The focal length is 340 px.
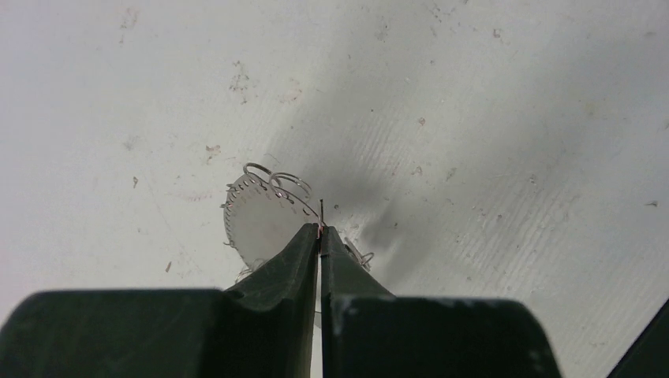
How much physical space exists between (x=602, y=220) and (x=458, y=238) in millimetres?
92

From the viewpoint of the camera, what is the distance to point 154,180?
0.334 meters

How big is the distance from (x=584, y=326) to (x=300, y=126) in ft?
0.837

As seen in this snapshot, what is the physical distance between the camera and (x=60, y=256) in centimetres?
38.0

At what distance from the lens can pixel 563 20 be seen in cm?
22.5

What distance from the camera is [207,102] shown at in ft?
1.020

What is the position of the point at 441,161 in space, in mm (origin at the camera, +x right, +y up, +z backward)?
(81, 24, -254)

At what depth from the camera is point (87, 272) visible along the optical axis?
369 mm

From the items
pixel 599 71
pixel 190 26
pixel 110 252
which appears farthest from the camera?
pixel 110 252

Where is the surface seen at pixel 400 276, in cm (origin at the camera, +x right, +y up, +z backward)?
(5.3, -6.6, -26.8)

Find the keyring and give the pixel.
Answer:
(261, 213)

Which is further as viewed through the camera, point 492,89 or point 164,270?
point 164,270

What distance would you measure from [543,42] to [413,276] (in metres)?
0.189

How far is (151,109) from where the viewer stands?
0.330 meters

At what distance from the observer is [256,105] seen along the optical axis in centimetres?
29.6

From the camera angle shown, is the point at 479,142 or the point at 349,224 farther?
the point at 349,224

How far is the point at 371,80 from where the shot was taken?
0.265 m

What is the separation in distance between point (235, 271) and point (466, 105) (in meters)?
0.239
